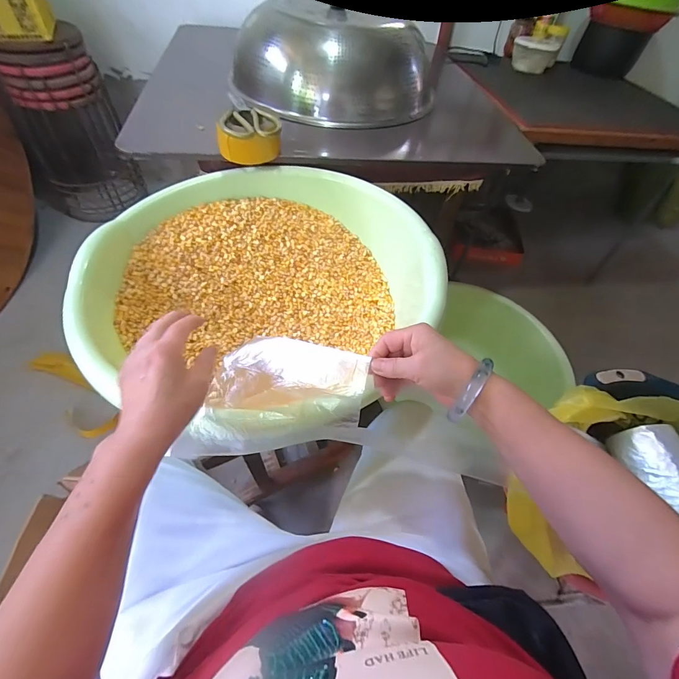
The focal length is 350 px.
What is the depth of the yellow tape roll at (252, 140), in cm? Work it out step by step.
Endpoints: (216, 137), (280, 137)
Physical size ~ 12.6 cm
Size in pixels = 280 - 216 = 64 px
Depth = focal length * physical size / size in pixels = 350 * 12.6 / 64 = 68.9 cm
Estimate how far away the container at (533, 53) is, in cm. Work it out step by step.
Endpoints: (511, 54), (558, 54)
Physical size ~ 17.1 cm
Size in pixels = 558 - 511 = 47 px
Depth = focal length * physical size / size in pixels = 350 * 17.1 / 47 = 127.3 cm
